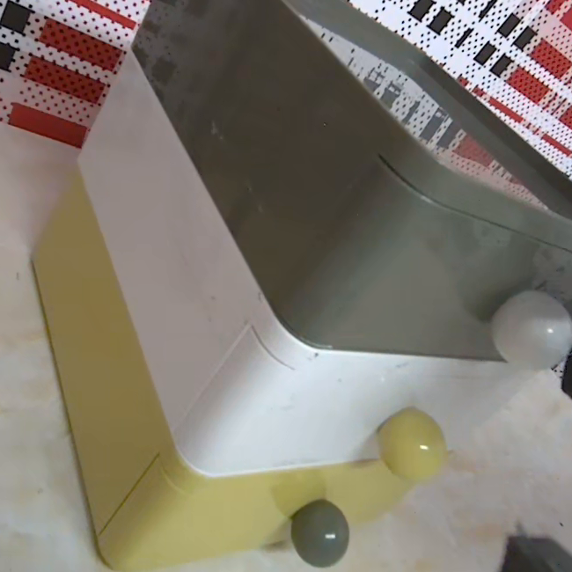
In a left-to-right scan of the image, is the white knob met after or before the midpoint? after
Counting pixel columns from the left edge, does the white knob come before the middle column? no
